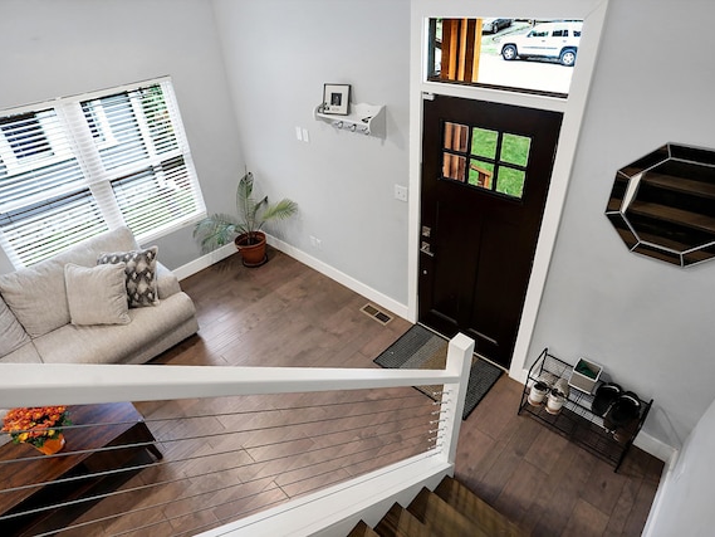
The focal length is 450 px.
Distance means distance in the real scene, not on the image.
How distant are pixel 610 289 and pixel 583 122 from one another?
983mm

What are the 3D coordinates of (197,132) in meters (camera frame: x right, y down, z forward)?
(-1.56, -1.33, 4.37)

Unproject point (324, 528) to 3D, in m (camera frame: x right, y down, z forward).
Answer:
(-0.11, 0.87, 1.49)

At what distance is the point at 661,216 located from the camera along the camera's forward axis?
2222 millimetres

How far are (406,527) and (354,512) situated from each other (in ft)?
1.07

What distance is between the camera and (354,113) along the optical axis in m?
3.37

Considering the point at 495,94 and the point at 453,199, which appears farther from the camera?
the point at 453,199

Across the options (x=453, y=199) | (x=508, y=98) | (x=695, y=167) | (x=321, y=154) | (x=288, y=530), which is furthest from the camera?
(x=321, y=154)

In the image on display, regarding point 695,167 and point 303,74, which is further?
point 303,74

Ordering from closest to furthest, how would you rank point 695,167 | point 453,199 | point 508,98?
1. point 695,167
2. point 508,98
3. point 453,199

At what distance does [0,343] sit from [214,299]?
168cm

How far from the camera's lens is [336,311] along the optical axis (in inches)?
166

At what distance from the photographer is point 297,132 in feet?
13.2

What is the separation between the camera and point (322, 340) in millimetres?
3891

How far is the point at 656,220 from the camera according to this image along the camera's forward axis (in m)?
2.25

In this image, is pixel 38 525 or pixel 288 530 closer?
pixel 288 530

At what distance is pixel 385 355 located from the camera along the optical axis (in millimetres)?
3730

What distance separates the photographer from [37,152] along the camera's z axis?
352 centimetres

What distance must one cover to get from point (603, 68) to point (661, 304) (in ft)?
4.23

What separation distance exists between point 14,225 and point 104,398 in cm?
369

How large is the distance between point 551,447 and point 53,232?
4244 millimetres

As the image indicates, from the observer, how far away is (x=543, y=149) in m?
2.53

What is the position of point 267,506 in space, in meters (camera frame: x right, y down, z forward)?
(-0.53, 1.40, 2.64)
